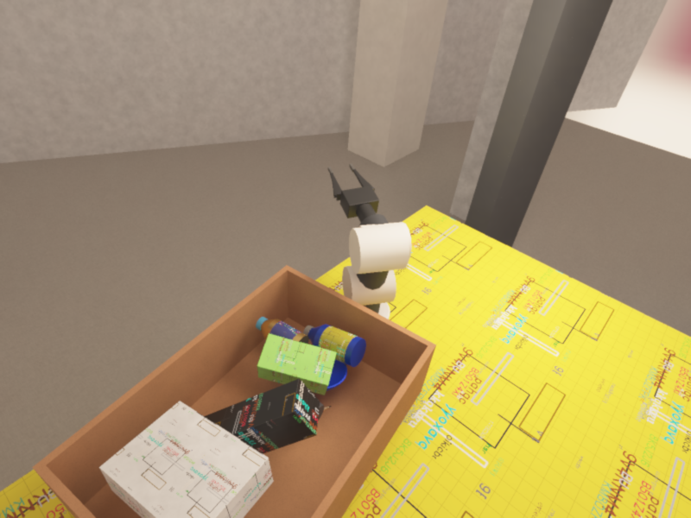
more remote of the box near [187, 470] and the point at [188, 334]: point at [188, 334]
the bottle near [338, 343] depth value (millimetres): 941
depth to the point at [275, 305] (millimetres): 1072
measured depth of the point at [367, 279] (millimetres): 1028
the point at [54, 324] depth from viewpoint (millimetres): 2037
the point at [345, 290] compared to the point at [553, 278], nearer: point at [345, 290]
